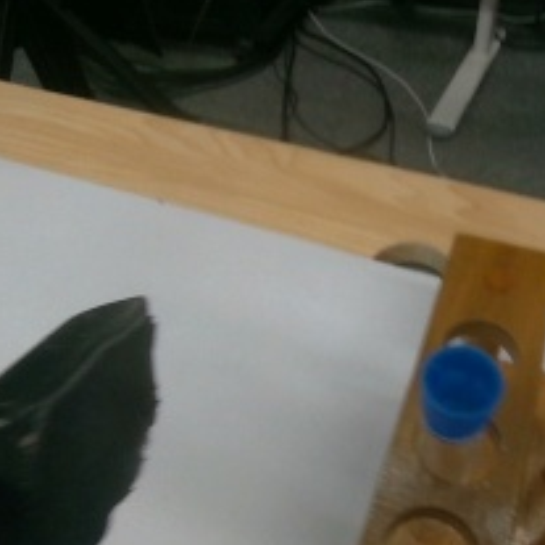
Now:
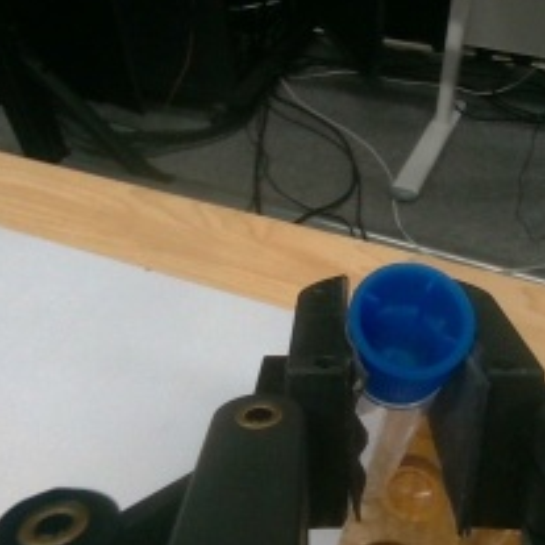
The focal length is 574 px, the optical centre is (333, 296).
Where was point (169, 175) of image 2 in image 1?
[195, 115]
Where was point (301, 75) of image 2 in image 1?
[330, 6]
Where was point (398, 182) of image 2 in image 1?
[433, 119]
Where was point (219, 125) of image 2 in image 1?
[246, 62]
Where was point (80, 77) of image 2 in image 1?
[100, 14]
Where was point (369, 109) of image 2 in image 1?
[403, 41]
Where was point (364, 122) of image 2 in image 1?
[397, 55]
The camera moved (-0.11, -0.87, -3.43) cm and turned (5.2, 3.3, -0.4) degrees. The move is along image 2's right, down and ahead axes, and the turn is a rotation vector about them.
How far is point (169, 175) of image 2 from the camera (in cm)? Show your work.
In image 1: (195, 115)
Lens distortion: small
Corrected for the turn = (195, 115) rotated by (-5.2, -3.3, 0.4) degrees = (164, 167)
Shift in y = 167 - 175 = -8 px, too small to triangulate
Estimated depth ≈ 153.5 cm
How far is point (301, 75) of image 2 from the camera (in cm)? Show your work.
In image 1: (330, 6)
Lens distortion: small
Corrected for the turn = (330, 6) rotated by (-5.2, -3.3, 0.4) degrees = (299, 68)
Shift in y = 68 - 75 = -7 px, too small to triangulate
Estimated depth ≈ 191.0 cm
